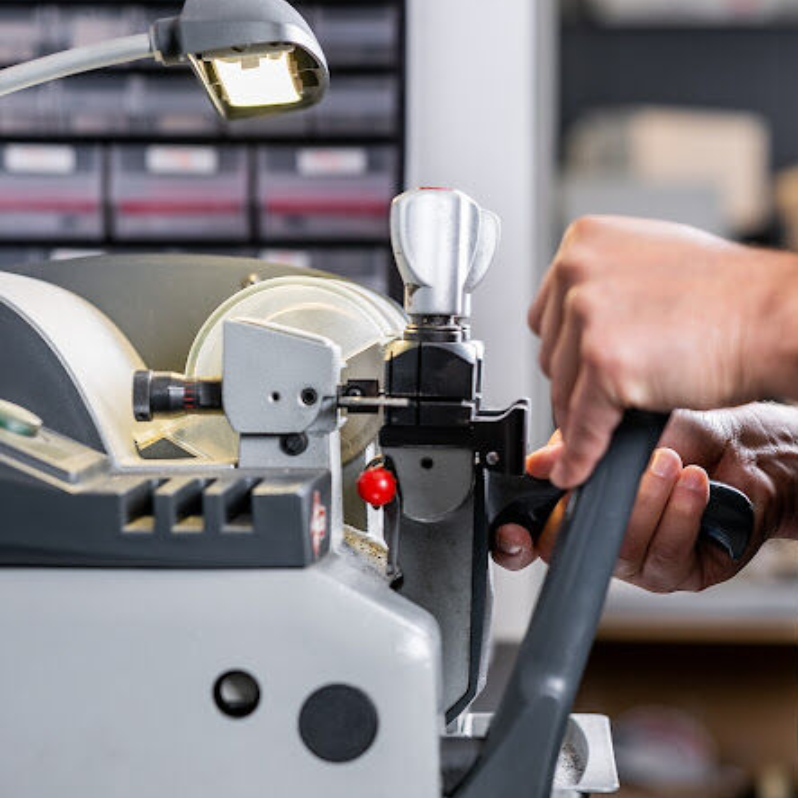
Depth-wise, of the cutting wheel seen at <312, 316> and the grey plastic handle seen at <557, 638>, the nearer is the grey plastic handle.
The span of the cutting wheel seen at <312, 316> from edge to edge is 4.2 inches.
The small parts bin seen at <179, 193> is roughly 3.9 inches across.
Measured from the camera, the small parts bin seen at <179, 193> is 69.1 inches away.
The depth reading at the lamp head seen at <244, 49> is 44.0 inches.
